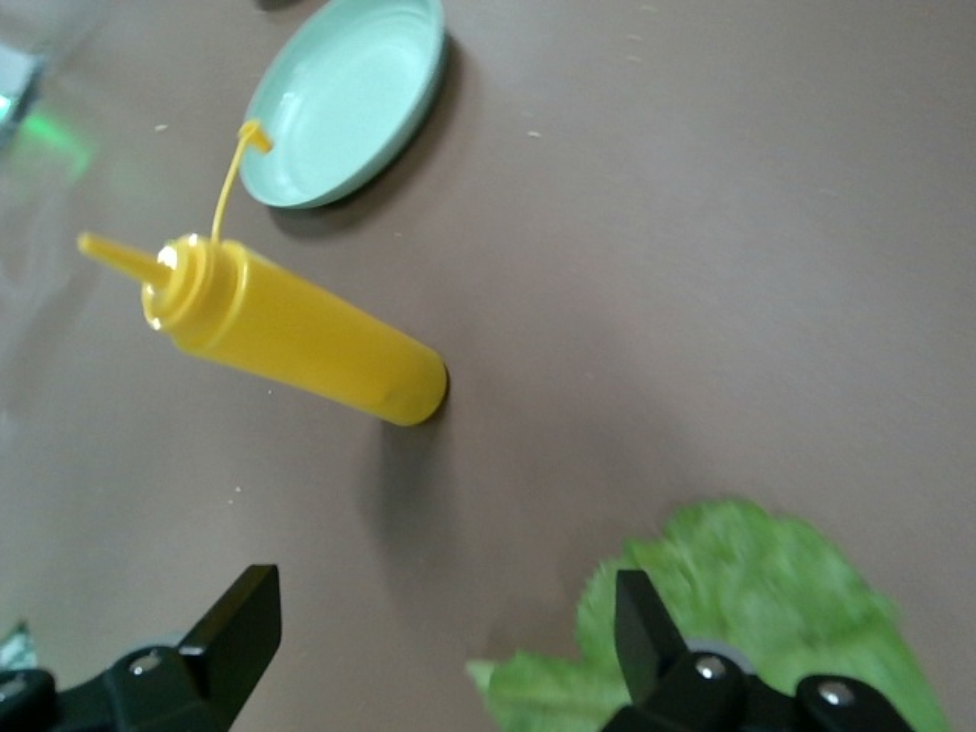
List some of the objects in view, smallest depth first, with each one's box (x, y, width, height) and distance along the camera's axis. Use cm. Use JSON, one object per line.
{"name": "green lettuce leaf", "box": [468, 500, 481, 232], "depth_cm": 21.5}
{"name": "yellow squeeze bottle", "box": [79, 120, 369, 305], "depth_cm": 21.6}
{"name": "light teal plate", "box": [241, 0, 204, 207], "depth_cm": 46.4}

